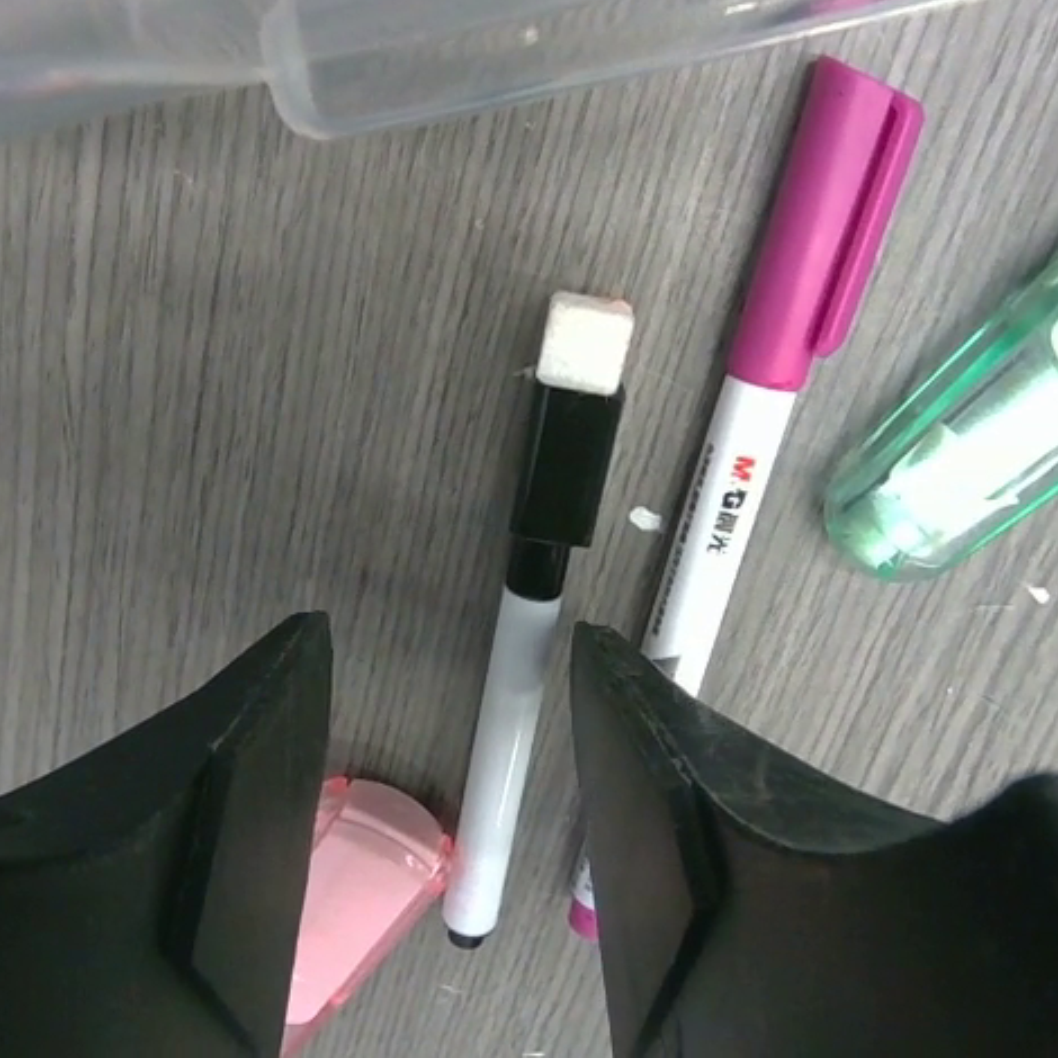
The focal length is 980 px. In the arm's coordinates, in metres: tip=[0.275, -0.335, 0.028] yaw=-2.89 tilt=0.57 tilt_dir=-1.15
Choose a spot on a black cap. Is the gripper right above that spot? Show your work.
Black cap: at (566, 467)
Spot straight below the gripper: (449, 613)
Gap right in the image ≈ 0.018 m
Gap up in the image ≈ 0.029 m
Image right, in the arm's axes = (cos(yaw), sin(yaw)) = (cos(-2.89), sin(-2.89)) = (-0.969, -0.249)
Image up, in the arm's axes = (-sin(yaw), cos(yaw)) = (0.249, -0.969)
Move = gap right * image right + gap up * image up = 0.018 * (-0.969, -0.249) + 0.029 * (0.249, -0.969) = (-0.010, -0.033) m
New position = tip + move = (0.275, -0.335) + (-0.010, -0.033) = (0.265, -0.368) m
Distance to move = sqrt((-0.010)^2 + (-0.033)^2) = 0.034 m
Lined up (within 0.02 m)? 0.034 >= 0.02, so no
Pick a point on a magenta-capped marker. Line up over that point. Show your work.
Magenta-capped marker: at (768, 363)
Spot straight below the gripper: (449, 613)
Gap right in the image ≈ 0.044 m
Gap up in the image ≈ 0.043 m
Image right, in the arm's axes = (cos(yaw), sin(yaw)) = (cos(-2.89), sin(-2.89)) = (-0.969, -0.249)
Image up, in the arm's axes = (-sin(yaw), cos(yaw)) = (0.249, -0.969)
Move = gap right * image right + gap up * image up = 0.044 * (-0.969, -0.249) + 0.043 * (0.249, -0.969) = (-0.032, -0.053) m
New position = tip + move = (0.275, -0.335) + (-0.032, -0.053) = (0.243, -0.388) m
Distance to move = sqrt((-0.032)^2 + (-0.053)^2) = 0.062 m
Lined up before the move (within 0.02 m)? 0.062 >= 0.02, so no
